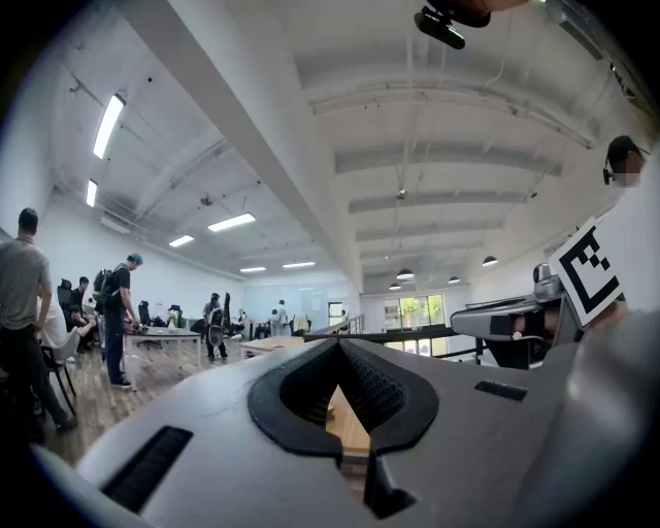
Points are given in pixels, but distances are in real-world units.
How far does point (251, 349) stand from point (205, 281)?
16.589 ft

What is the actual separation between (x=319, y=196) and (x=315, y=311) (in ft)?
15.875

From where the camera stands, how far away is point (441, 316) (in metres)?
5.808

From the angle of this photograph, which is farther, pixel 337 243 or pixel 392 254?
pixel 392 254

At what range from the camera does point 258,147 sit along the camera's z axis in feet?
2.594

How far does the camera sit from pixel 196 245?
446.9cm

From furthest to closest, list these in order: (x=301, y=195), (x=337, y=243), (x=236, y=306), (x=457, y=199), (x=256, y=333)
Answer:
(x=236, y=306)
(x=256, y=333)
(x=457, y=199)
(x=337, y=243)
(x=301, y=195)

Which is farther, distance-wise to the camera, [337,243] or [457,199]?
[457,199]

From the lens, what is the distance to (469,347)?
5.072 meters

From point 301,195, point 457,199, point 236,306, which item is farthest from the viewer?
point 236,306

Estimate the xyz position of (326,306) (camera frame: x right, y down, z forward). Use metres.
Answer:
(-0.251, 1.668, 5.849)

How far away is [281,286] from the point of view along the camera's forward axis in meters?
6.135

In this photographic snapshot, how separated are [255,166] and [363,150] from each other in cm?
209.6

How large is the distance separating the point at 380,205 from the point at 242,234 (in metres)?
4.288

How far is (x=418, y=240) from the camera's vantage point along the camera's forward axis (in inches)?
206.09

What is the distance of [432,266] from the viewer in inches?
253.27

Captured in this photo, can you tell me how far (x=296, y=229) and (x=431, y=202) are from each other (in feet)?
12.403

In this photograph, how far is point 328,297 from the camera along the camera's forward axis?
5.980 meters

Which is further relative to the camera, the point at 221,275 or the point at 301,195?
the point at 221,275

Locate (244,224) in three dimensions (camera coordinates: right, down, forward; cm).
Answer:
(-256.6, -114.6, 412.5)

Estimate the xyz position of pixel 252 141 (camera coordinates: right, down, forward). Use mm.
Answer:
(-491, -741, 742)

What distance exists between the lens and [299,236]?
5.010 m

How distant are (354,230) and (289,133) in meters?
3.894
